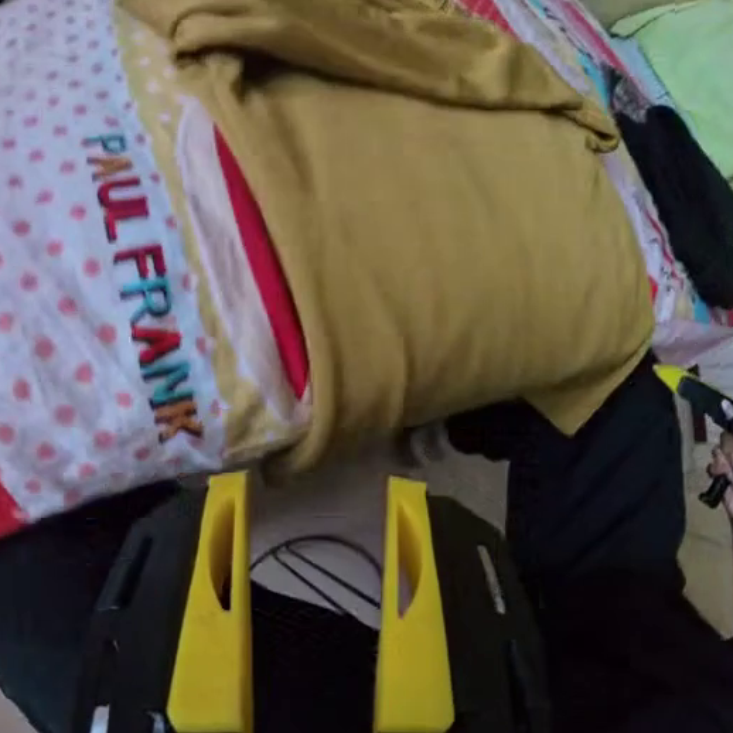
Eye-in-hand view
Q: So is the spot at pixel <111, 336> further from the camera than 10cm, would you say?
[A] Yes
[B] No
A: A
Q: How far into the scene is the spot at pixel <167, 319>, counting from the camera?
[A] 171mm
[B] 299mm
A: A
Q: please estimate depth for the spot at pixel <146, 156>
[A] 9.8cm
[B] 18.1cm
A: B
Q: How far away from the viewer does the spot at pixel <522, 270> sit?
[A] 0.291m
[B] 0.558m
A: A
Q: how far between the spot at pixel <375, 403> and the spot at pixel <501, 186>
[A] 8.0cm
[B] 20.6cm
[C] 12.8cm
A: B
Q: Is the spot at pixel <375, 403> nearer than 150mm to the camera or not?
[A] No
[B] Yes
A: A
